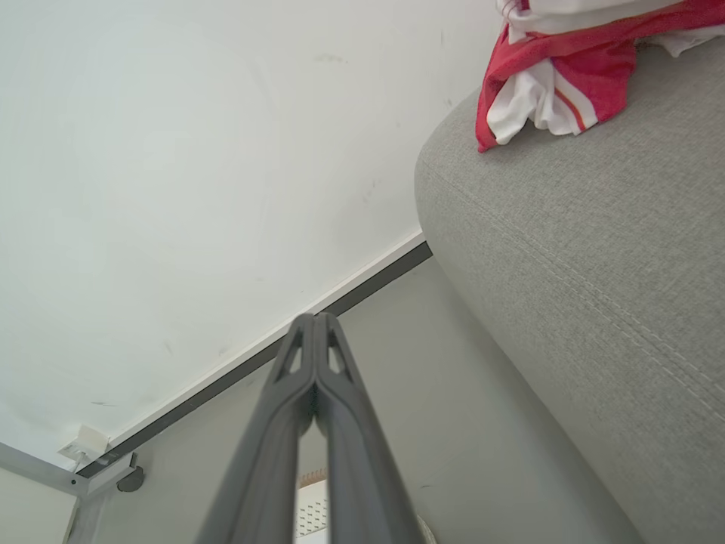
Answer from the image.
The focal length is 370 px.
**Does the surface at column 20, row 211 lie farther from the camera than the surface at column 538, row 447? Return a boolean.**
true

**Does the surface at column 556, row 465 lie farther from the camera than the surface at column 405, row 182? Return a boolean.**
false

**Does the surface at column 38, row 512 lie farther from the camera than the surface at column 475, row 454? Return a boolean.**
true

**What's the distance from my viewpoint to the surface at column 95, row 159?**
roughly 565 mm

